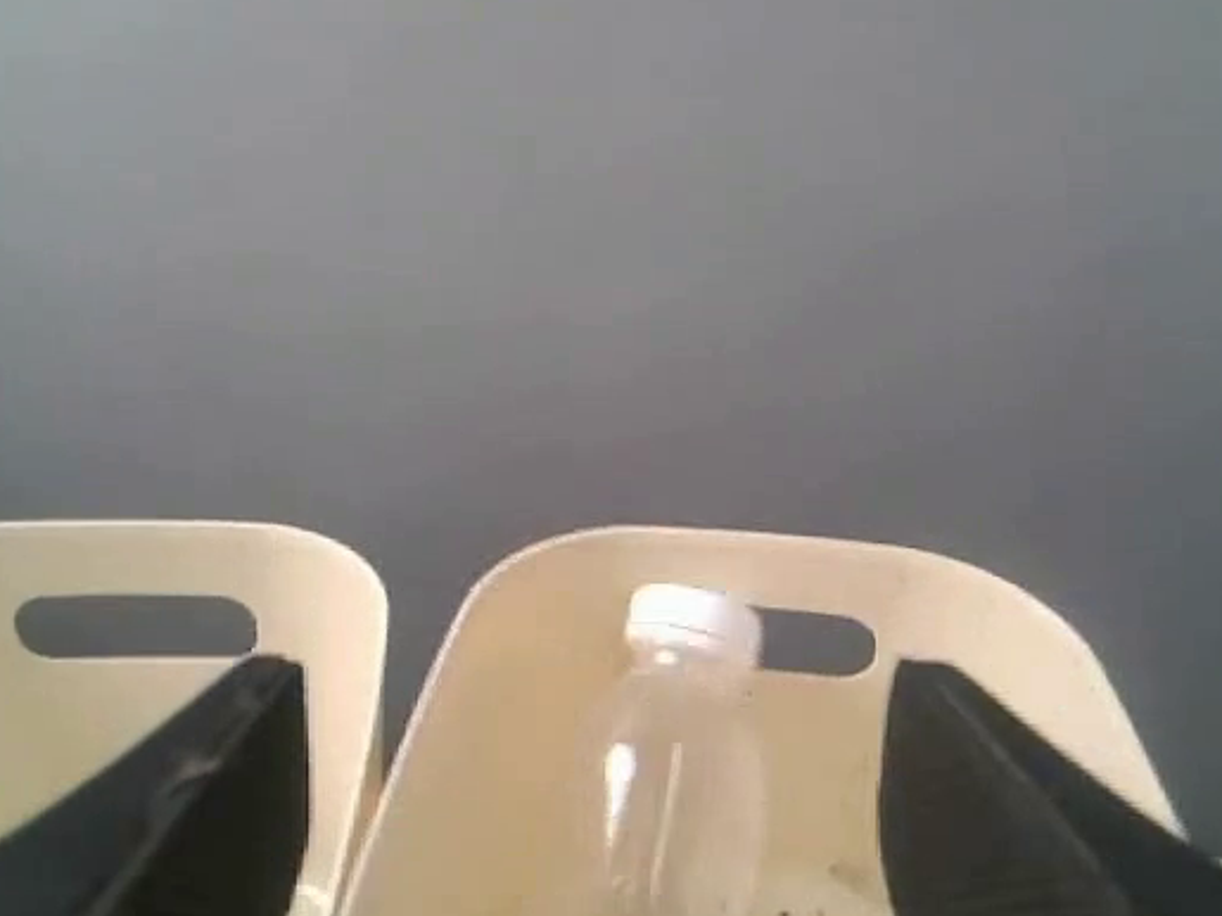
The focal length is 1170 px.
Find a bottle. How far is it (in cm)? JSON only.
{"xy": [672, 796], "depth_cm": 41.0}
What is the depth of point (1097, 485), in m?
0.684
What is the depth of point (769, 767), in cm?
40.0
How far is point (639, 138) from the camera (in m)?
0.601
